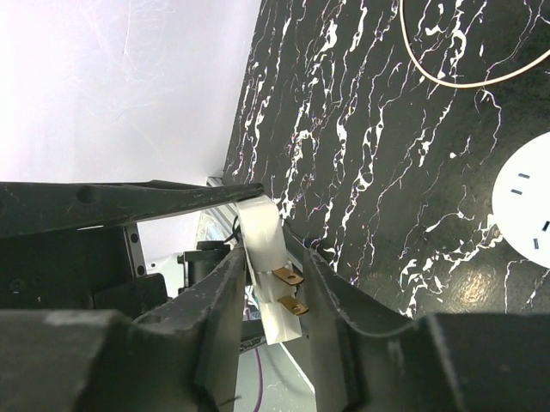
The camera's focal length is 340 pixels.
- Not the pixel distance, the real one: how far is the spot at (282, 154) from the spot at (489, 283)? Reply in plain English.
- distance from the spot at (282, 154) to the spot at (489, 283) is roughly 358 millimeters
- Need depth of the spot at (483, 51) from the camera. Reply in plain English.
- The spot at (483, 51) has a depth from the camera of 300 millimeters.
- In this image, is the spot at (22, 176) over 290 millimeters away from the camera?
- Yes.
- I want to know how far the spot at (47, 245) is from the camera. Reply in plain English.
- The estimated depth of the spot at (47, 245) from the camera is 148 millimeters.
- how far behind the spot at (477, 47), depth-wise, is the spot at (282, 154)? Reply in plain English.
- The range offset of the spot at (282, 154) beyond the spot at (477, 47) is 256 millimeters.
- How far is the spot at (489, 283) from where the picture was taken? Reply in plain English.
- The camera's distance to the spot at (489, 283) comes out to 293 millimeters.
